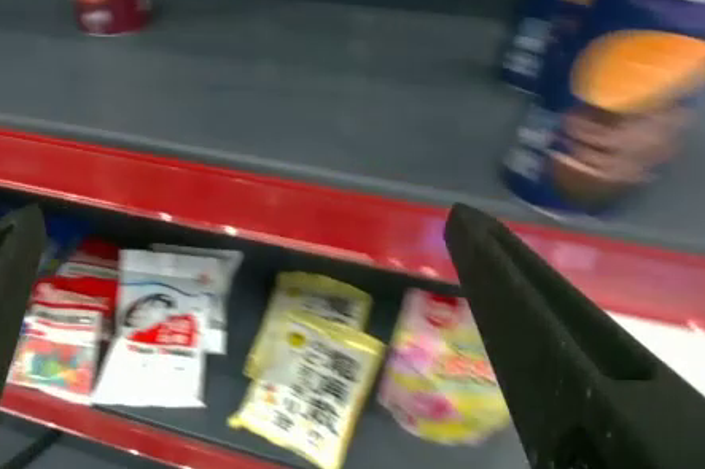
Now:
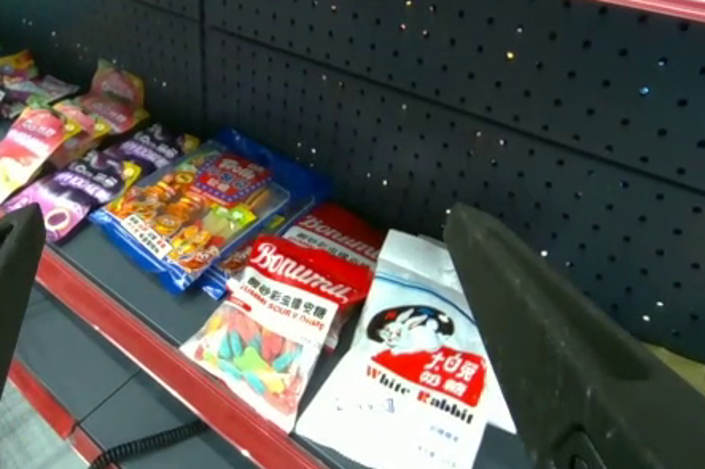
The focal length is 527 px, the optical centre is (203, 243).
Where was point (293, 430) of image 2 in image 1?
[93, 402]
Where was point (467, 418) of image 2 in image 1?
[190, 355]
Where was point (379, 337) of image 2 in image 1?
[129, 323]
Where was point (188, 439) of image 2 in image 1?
[48, 448]
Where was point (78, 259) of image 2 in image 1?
out of view
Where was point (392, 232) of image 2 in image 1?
[125, 252]
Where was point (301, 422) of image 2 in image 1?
[96, 395]
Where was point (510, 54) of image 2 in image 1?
hidden
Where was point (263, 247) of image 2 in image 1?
[41, 286]
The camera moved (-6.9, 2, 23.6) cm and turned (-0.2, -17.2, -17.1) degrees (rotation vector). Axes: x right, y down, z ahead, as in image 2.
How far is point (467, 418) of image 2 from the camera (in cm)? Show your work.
Match in image 1: (190, 355)
Lens distortion: small
Without the rotation = (190, 355) rotated by (0.2, 17.2, 17.1) degrees = (316, 371)
Disparity in x = 316 - 467 = -151 px
Pixels from centre = 316 - 203 = 113 px
Depth = (focal length * move right - pixels from centre * move ahead) / disparity = (527 * (-6.9) - 113 * 23.6) / (-151) = (-3636.3 - 2666.8) / (-151) = -6303.1 / (-151) = 41.7 cm
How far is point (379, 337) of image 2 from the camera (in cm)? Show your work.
Match in image 1: (129, 323)
Lens distortion: small
Without the rotation = (129, 323) rotated by (0.2, 17.2, 17.1) degrees = (266, 319)
Disparity in x = 266 - 379 = -113 px
Pixels from centre = 266 - 203 = 63 px
Depth = (focal length * move right - pixels from centre * move ahead) / disparity = (527 * (-6.9) - 63 * 23.6) / (-113) = (-3636.3 - 1486.8) / (-113) = -5123.1 / (-113) = 45.3 cm
